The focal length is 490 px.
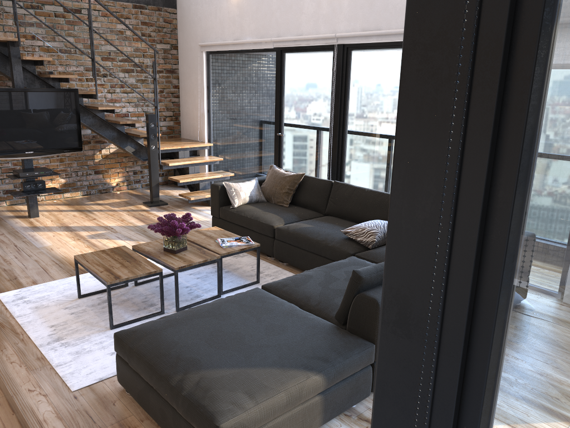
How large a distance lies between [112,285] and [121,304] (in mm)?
500

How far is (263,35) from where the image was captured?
6.10m

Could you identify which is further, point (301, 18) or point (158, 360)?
point (301, 18)

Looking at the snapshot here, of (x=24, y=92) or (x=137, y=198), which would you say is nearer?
(x=24, y=92)

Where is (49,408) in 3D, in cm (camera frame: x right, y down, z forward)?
(-122, 97, 256)

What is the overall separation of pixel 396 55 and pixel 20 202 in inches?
201

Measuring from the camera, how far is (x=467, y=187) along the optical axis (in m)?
0.61

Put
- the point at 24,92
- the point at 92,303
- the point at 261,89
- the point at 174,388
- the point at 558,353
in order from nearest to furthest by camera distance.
the point at 558,353
the point at 174,388
the point at 92,303
the point at 24,92
the point at 261,89

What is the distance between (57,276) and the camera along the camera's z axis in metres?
4.25

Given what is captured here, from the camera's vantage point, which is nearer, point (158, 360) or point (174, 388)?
point (174, 388)

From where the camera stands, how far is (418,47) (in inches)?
24.4

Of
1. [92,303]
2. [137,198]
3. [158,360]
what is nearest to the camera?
[158,360]

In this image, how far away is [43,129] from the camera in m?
5.68

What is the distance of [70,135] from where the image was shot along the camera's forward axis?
590cm

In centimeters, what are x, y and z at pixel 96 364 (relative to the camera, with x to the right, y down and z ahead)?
(-113, 85, 295)

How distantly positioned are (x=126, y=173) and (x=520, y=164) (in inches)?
292

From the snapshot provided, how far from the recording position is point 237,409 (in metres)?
2.05

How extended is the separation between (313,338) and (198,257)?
147 centimetres

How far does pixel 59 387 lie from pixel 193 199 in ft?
12.6

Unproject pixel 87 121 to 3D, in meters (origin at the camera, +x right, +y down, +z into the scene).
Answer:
(-2.58, -1.31, 6.46)

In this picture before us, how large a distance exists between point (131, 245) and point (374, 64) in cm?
311

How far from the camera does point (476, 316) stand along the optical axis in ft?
2.12

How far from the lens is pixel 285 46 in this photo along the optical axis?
5.85 meters
